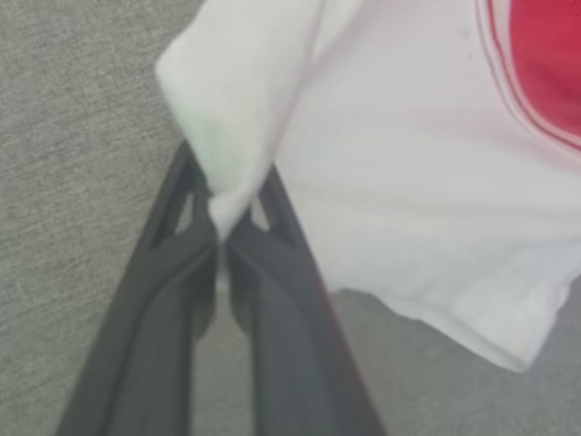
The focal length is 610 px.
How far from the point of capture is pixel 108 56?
168 mm

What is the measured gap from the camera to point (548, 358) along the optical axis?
18.1 cm

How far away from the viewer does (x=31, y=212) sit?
159 millimetres

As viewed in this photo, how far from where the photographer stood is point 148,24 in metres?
0.17

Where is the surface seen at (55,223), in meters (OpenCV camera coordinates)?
(-0.063, 0.002, 0.160)

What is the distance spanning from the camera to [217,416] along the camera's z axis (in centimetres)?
16.2

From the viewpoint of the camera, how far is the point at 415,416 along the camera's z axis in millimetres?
172

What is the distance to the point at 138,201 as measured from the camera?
0.16m

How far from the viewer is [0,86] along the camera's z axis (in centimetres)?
16.3

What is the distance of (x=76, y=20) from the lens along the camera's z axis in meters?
0.17
